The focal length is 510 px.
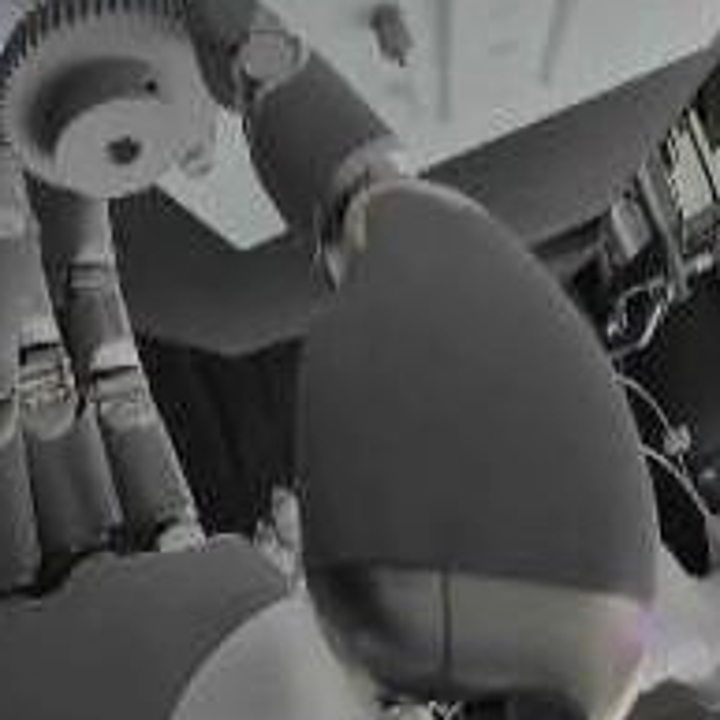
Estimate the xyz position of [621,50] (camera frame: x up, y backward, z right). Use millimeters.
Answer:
(139, -273, 169)

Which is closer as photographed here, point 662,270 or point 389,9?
point 389,9

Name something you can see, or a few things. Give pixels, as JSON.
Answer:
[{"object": "small toothed gear", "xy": [102, 87]}]

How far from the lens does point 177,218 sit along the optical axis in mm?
290

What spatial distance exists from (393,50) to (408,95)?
68 mm

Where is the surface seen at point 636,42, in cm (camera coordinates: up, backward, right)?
(14.2, -26.9, 17.8)

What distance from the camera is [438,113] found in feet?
0.901

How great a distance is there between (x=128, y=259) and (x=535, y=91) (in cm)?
27.9

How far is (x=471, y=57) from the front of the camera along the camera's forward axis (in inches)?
8.84

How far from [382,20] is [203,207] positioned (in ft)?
0.471

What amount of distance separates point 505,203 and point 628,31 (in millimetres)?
231

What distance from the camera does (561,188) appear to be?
0.511 m

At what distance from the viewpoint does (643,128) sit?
430 millimetres

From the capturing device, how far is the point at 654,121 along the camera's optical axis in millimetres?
426

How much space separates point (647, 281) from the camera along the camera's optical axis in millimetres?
1118

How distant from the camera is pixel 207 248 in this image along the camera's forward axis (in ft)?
1.139
